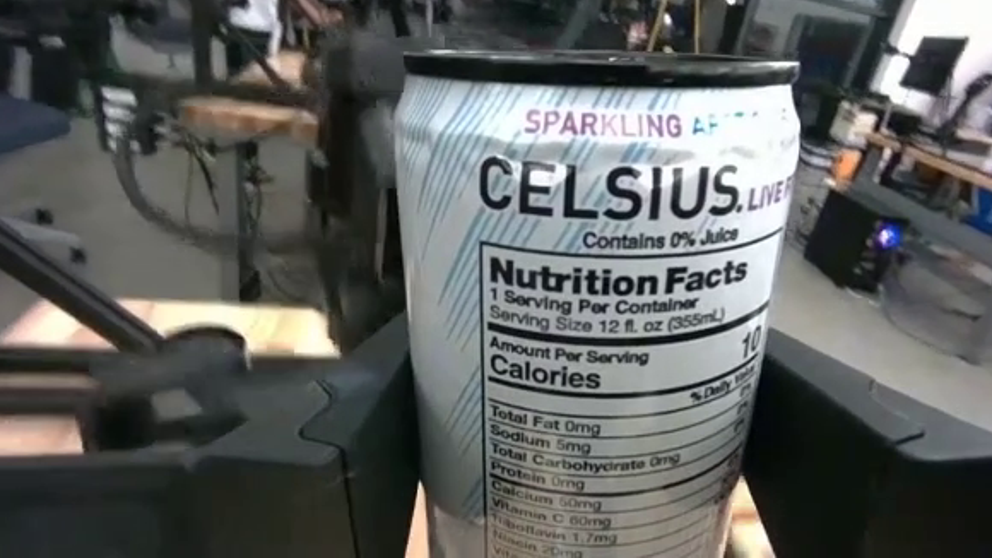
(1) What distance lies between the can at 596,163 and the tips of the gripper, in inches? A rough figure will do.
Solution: 2 inches
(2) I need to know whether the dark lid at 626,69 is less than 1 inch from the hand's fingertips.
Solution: No
